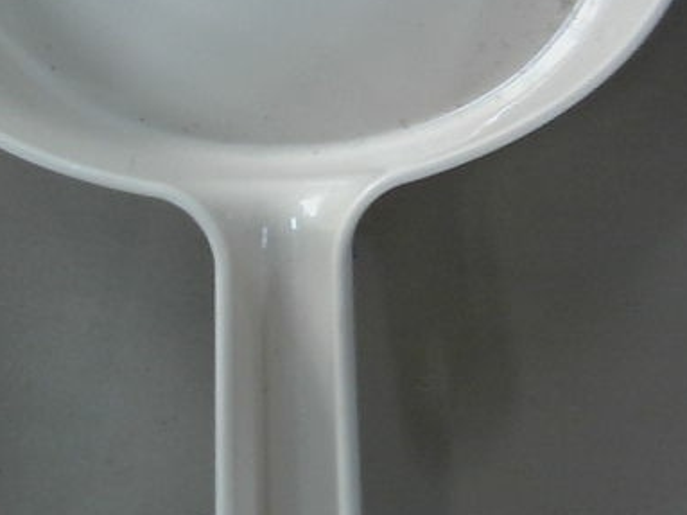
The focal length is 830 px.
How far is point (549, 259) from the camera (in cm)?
27.6
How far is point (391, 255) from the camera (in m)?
0.27
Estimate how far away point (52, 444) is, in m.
0.28
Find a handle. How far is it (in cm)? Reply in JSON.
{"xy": [286, 510], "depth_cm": 22.1}
